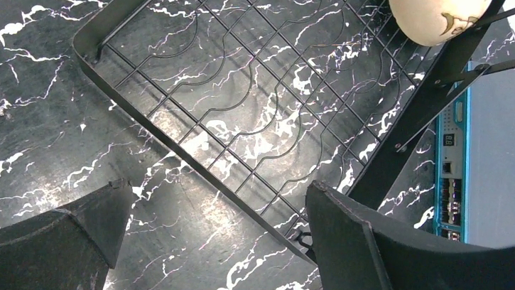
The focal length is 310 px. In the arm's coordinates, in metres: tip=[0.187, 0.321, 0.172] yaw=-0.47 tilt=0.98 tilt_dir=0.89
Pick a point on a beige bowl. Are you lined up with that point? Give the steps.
Beige bowl: pixel (439, 3)
Spot straight below the gripper: (173, 179)
Error right in the image ≈ 0.268 m
Error up in the image ≈ 0.184 m
Image right, in the arm's axes = (cos(yaw), sin(yaw)) = (cos(-0.47), sin(-0.47)) = (0.892, -0.453)
Image up, in the arm's axes = (-sin(yaw), cos(yaw)) = (0.453, 0.892)
Move = error right · image right + error up · image up = 0.268 · (0.892, -0.453) + 0.184 · (0.453, 0.892) = (0.322, 0.043) m
Target = tip + move = (0.187, 0.321) + (0.322, 0.043) = (0.509, 0.364) m
Distance to move = √(0.322² + 0.043²) = 0.325 m
Lined up (within 0.02 m)? 0.325 ≥ 0.02, so no
